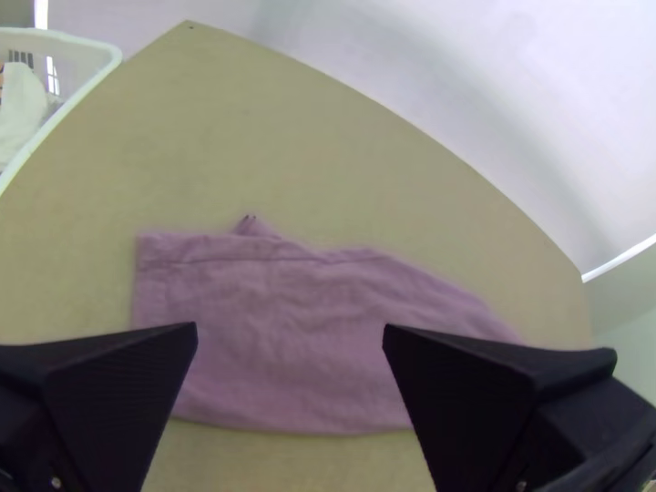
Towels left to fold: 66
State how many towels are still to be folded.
There are 66 towels left to fold.

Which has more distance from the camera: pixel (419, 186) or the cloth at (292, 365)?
Pixel (419, 186) is more distant.

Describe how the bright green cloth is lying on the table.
The cloth is pinkish-purple, not green; it's spread out.

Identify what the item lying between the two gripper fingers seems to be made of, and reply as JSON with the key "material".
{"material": "fabric"}

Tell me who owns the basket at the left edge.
I can't tell who owns the basket from a photo.

